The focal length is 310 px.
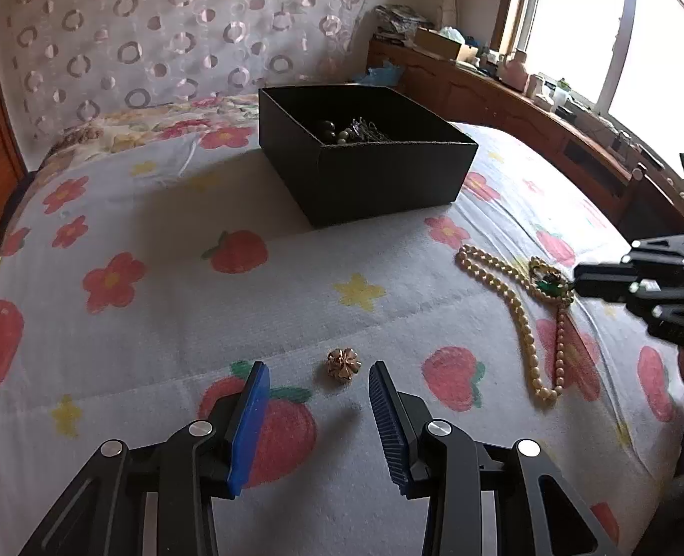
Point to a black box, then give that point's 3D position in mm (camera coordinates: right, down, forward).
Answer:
[365, 153], at (14, -68, 159)

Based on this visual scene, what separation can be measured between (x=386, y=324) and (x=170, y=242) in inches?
5.33

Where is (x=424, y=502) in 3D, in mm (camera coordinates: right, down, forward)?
(36, 90, 98)

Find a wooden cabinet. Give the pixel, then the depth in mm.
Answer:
[545, 122], 1010 mm

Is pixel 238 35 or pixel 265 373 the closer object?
pixel 265 373

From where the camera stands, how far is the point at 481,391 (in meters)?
0.134

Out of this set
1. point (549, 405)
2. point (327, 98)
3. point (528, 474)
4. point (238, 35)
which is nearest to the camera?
point (528, 474)

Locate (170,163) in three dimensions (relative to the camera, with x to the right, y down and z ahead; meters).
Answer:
(-0.147, -0.103, 0.225)

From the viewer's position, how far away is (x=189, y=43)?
124.0cm

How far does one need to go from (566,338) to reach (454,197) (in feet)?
0.449

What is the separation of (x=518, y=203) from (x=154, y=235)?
1.027ft

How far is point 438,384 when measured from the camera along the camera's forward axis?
0.134m

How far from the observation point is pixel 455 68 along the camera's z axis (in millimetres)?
1299

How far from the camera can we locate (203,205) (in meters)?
0.192

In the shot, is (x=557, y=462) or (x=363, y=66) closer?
(x=557, y=462)

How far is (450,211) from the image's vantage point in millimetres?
228

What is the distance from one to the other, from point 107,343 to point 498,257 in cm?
24.9

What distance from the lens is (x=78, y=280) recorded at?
0.137 m

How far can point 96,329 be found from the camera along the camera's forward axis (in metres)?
0.121
